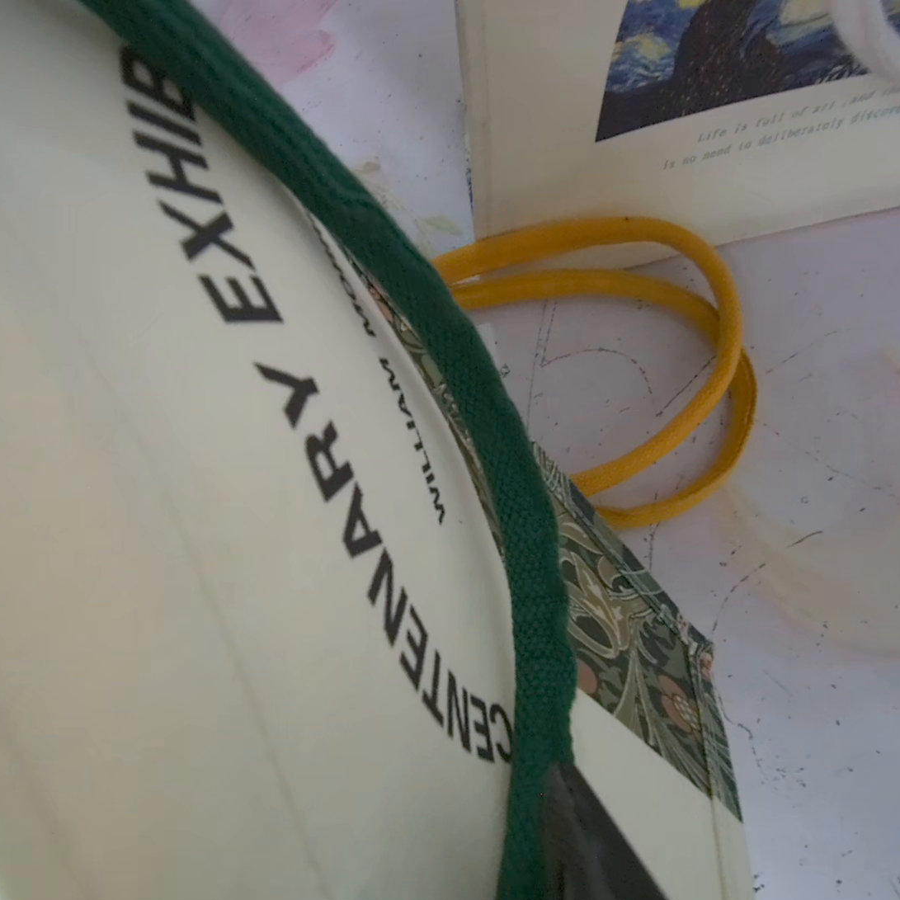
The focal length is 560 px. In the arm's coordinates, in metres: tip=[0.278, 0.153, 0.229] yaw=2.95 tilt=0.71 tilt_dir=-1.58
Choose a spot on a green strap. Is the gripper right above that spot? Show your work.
Green strap: at (177, 43)
Spot straight below the gripper: (482, 682)
Gap right in the picture ≈ -0.031 m
Gap up in the picture ≈ 0.104 m
Picture right, in the arm's axes = (cos(yaw), sin(yaw)) = (cos(2.95), sin(2.95)) = (-0.982, 0.190)
Picture up, in the arm's axes = (-sin(yaw), cos(yaw)) = (-0.190, -0.982)
Move = gap right × picture right + gap up × picture up = -0.031 × (-0.982, 0.190) + 0.104 × (-0.190, -0.982) = (0.011, -0.108) m
Goal = tip + move = (0.278, 0.153) + (0.011, -0.108) = (0.289, 0.045) m
Distance to move = √(0.011² + (-0.108)²) = 0.109 m
Lined up (within 0.02 m)? 0.109 ≥ 0.02, so no
